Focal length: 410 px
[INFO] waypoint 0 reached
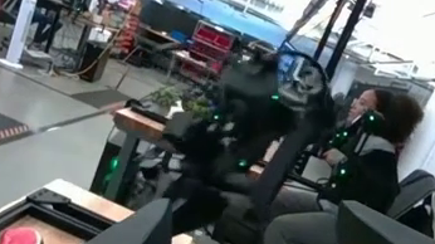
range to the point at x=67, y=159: 3.27 meters
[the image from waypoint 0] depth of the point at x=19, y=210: 0.70 meters
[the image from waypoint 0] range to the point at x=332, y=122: 0.51 meters
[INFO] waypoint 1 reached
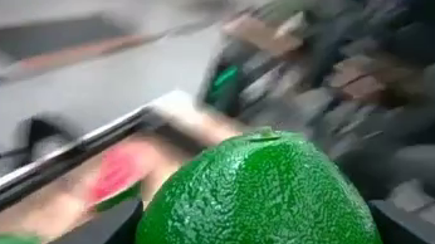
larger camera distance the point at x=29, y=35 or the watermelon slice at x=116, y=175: The point at x=29, y=35
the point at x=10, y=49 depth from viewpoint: 2.67 meters
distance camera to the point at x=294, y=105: 2.76 meters
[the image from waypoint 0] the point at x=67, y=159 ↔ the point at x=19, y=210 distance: 2.71 meters
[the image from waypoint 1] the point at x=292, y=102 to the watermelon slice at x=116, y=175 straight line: 2.31 meters
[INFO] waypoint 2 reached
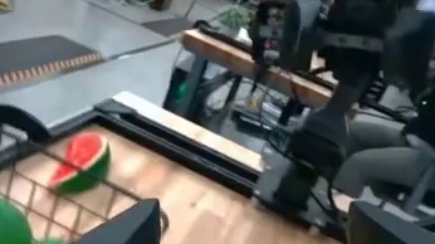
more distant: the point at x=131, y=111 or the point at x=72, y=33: The point at x=72, y=33
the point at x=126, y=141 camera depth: 0.71 meters
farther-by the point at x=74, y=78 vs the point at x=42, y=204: 2.57 meters
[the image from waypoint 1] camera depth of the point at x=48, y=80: 2.51 meters
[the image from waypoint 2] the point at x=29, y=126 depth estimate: 0.59 meters
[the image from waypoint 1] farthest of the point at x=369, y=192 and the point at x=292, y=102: The point at x=292, y=102
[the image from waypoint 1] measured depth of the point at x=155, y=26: 4.04 meters
